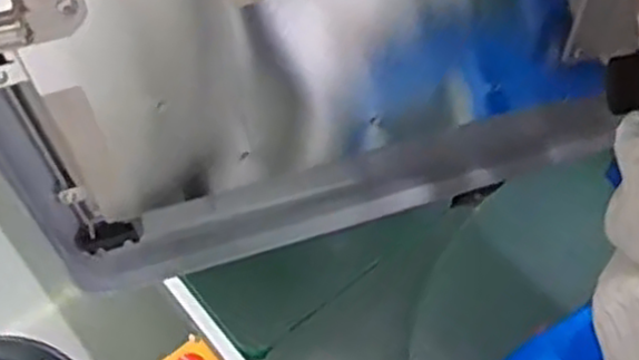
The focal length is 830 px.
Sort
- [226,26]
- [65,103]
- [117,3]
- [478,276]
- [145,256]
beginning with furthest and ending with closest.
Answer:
[478,276] → [226,26] → [117,3] → [145,256] → [65,103]

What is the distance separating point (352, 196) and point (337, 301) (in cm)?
48.5

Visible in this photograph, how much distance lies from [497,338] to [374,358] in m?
0.139

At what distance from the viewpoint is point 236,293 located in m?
0.984

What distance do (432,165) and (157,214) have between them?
0.548 feet

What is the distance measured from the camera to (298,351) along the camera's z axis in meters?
0.956

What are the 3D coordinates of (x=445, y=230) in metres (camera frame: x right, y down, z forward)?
(0.152, 0.060, 0.991)

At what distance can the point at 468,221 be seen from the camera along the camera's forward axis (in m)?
0.992

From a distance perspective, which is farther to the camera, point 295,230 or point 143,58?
point 143,58

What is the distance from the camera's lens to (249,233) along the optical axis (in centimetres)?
50.2

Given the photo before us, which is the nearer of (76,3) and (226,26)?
(76,3)

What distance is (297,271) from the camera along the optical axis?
3.256 ft

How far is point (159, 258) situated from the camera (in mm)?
484

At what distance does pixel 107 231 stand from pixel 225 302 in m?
0.528

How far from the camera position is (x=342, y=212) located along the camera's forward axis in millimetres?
511

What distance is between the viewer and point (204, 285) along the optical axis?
3.216 feet

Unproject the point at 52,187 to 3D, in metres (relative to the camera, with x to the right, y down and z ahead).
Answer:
(-0.136, 0.004, 0.427)

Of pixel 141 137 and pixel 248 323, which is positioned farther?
pixel 248 323

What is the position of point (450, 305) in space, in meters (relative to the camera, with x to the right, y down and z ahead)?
(0.148, 0.142, 0.931)

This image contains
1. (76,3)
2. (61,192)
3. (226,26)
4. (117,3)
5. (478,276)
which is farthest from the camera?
(478,276)

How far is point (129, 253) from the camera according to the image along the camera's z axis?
47.7cm

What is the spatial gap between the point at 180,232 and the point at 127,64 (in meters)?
0.166
